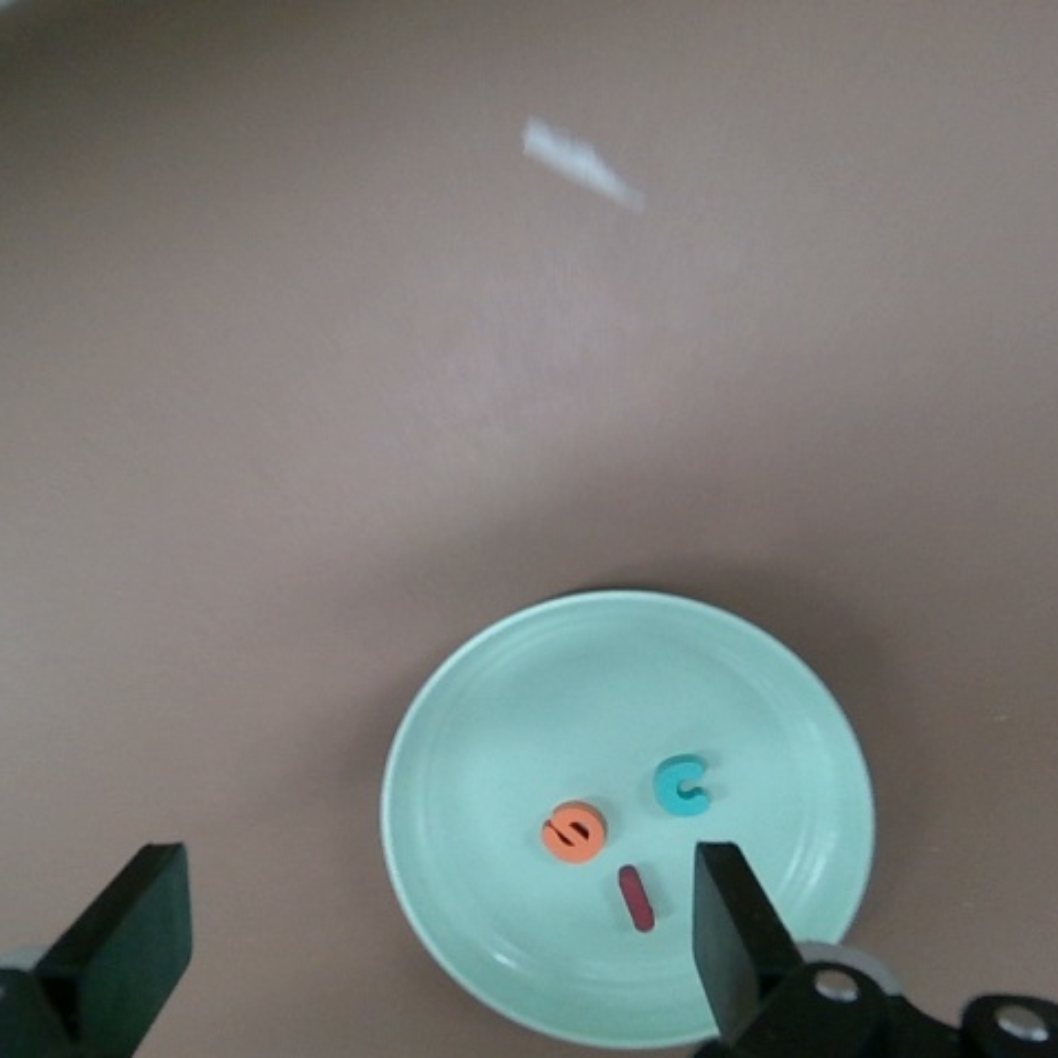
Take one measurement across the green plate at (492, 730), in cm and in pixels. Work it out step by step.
Actual size: about 19.7 cm
Edge pixels: (433, 958), (812, 670)
Apparent size = sqrt((812 - 433)^2 + (958 - 670)^2) = 476 px
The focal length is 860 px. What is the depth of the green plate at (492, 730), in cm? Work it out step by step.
Depth = focal length * actual size / apparent size = 860 * 19.7 / 476 = 35.6 cm
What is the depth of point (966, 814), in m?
0.357
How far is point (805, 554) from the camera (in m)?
0.349
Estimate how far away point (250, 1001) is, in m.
0.401
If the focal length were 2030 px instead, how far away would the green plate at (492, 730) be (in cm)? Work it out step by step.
Depth = focal length * actual size / apparent size = 2030 * 19.7 / 476 = 84.0 cm
